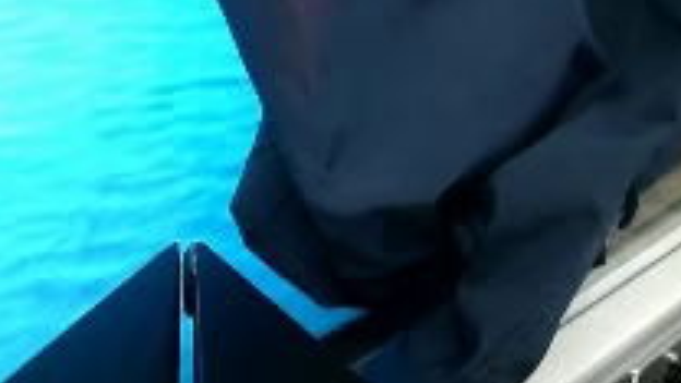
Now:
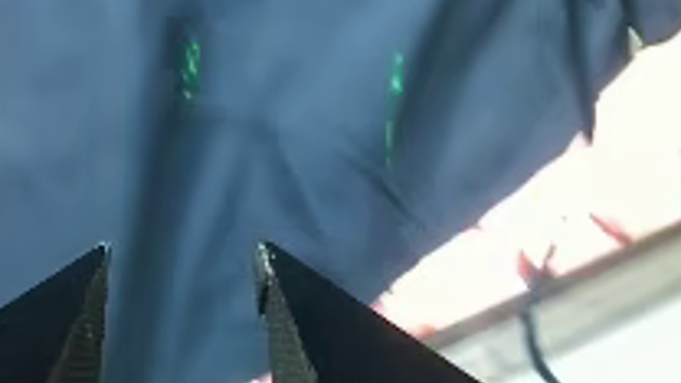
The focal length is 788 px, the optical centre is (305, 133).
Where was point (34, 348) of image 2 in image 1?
on the gripper
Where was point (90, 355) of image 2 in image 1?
on the gripper
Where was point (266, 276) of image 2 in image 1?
on the gripper
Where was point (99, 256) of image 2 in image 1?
on the gripper
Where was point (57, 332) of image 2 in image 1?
on the gripper
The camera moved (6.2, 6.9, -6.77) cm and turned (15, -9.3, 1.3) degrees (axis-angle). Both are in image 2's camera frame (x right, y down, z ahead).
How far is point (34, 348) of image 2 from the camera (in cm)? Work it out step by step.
Match in image 1: it moves with the camera, so can't triangulate
Estimated depth ≈ 11.0 cm
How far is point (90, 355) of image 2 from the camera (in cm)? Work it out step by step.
Match in image 1: it moves with the camera, so can't triangulate
Estimated depth ≈ 13.9 cm
